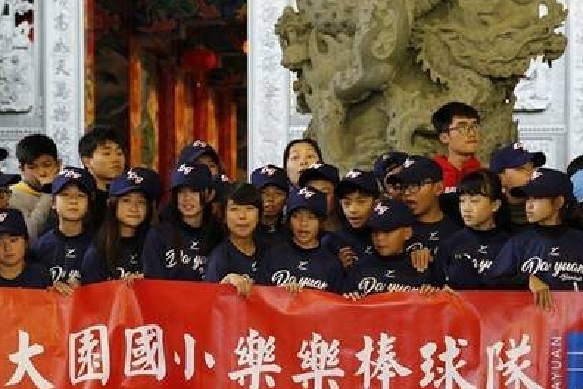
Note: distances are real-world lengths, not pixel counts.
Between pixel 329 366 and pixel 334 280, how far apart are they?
44 cm

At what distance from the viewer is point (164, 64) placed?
25664 millimetres

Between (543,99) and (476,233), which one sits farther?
(543,99)

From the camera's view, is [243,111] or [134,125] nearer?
[134,125]

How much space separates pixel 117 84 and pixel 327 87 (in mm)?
13228

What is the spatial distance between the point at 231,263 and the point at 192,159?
0.81 metres

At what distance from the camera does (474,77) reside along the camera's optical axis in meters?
9.01

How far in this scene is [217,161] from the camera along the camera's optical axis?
27.3ft

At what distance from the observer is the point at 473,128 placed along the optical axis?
8.10 meters

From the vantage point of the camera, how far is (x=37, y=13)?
57.2ft

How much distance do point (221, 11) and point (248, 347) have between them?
666 inches

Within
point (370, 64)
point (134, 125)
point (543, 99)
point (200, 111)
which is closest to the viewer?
point (370, 64)

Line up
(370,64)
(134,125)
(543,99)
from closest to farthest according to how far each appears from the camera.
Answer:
(370,64) < (543,99) < (134,125)

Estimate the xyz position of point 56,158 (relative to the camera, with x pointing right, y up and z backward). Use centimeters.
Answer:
(-151, 23, -909)

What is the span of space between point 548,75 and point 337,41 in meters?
7.86

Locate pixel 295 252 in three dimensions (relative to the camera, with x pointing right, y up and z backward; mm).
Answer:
(19, -296, -7160)

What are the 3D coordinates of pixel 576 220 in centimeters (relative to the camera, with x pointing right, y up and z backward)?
(144, -13, -707)

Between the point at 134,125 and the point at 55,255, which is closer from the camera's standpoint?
the point at 55,255

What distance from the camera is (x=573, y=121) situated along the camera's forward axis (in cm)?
1639

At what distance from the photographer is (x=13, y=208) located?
7783 millimetres

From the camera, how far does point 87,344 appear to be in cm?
712

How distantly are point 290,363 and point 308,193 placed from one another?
0.86 m

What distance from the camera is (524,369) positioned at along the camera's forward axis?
6847 mm
